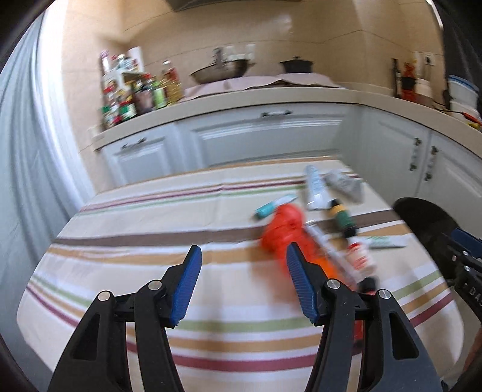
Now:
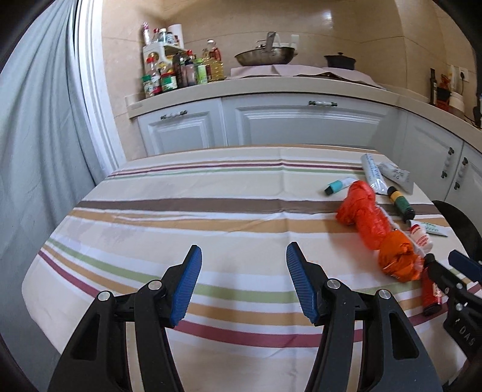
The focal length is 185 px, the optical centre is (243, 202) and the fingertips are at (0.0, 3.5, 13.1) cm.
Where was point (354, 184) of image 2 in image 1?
[276, 209]
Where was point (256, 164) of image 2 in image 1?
[198, 192]
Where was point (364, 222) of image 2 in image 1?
[285, 250]
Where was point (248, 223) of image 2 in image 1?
[177, 257]
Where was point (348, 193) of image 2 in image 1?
[270, 219]
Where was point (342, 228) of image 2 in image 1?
[265, 256]
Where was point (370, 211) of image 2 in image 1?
[288, 239]
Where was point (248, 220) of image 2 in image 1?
[177, 254]
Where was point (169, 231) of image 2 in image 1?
[119, 266]
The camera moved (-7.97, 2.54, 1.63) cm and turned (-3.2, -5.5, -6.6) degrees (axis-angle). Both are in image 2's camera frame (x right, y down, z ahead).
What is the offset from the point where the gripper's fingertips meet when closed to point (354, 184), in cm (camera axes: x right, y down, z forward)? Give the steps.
Same point in image 1: (276, 209)
Lens distortion: too large to triangulate
Depth ≈ 20.7 cm
Right of the camera ≈ 14.3 cm
Down from the camera ≈ -2.3 cm
From the fingertips = (right, down, depth) - fingertips = (14.3, -2.3, 20.7) - (0.0, 3.5, 13.1) = (14.3, -5.8, 7.6) cm
Between the fingers? no
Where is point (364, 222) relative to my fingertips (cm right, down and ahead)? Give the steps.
Same point in image 1: (285, 250)
Lens distortion: too large to triangulate
Depth ≈ 16.5 cm
Right of the camera ≈ 12.8 cm
Down from the camera ≈ 2.2 cm
From the fingertips = (right, down, depth) - fingertips = (12.8, 2.2, 16.5) - (0.0, 3.5, 13.1) = (12.8, -1.3, 3.4) cm
Between the fingers? no
